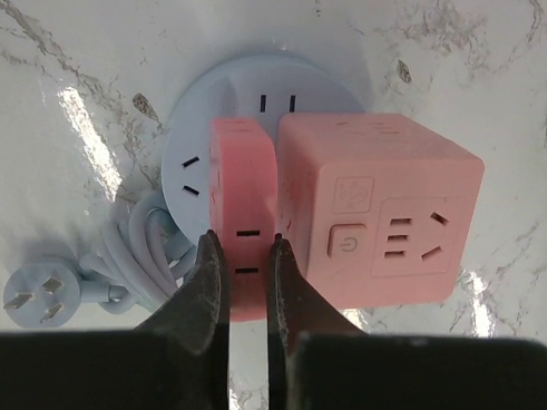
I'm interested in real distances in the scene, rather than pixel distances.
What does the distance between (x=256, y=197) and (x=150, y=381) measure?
0.10 metres

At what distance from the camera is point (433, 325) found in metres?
0.30

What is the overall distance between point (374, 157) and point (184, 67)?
0.11 metres

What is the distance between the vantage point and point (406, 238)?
154 mm

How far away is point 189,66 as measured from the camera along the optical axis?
7.84 inches

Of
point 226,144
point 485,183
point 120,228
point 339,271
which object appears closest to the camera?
point 226,144

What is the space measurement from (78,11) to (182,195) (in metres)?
0.09

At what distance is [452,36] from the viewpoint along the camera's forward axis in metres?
0.21

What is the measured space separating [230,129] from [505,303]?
0.25 meters

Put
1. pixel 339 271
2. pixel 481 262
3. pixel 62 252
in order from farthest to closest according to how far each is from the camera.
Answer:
1. pixel 481 262
2. pixel 62 252
3. pixel 339 271

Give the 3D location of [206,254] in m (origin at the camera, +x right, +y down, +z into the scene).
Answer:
(-0.019, 0.014, 0.123)

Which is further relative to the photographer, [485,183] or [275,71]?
[485,183]

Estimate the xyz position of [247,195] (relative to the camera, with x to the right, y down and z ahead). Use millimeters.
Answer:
(-8, -3, 128)

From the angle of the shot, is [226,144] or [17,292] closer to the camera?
[226,144]

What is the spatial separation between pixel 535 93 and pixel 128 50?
0.21 meters

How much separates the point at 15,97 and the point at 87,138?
0.04 meters

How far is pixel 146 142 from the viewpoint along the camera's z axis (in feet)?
0.70

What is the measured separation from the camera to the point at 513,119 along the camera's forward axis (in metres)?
0.24

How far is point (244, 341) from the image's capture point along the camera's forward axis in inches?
11.02

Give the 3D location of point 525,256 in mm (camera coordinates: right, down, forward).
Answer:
(161, 33, 284)

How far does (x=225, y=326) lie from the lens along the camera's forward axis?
0.08m

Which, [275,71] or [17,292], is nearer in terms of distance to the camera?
[275,71]

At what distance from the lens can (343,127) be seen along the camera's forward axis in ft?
0.55
